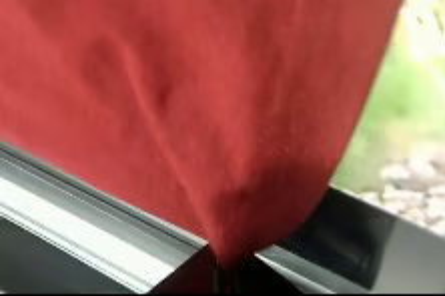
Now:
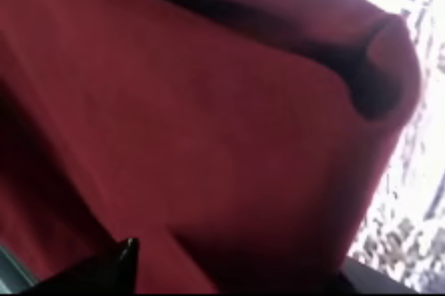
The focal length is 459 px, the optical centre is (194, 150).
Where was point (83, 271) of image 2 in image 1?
on the gripper
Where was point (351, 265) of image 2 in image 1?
on the gripper
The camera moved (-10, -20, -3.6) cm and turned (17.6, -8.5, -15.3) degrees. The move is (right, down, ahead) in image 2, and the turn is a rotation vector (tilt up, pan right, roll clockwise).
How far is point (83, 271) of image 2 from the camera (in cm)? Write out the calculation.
Same point in image 1: it moves with the camera, so can't triangulate
Depth ≈ 15.4 cm
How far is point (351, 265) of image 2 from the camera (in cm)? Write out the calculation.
Same point in image 1: it moves with the camera, so can't triangulate
Depth ≈ 16.2 cm
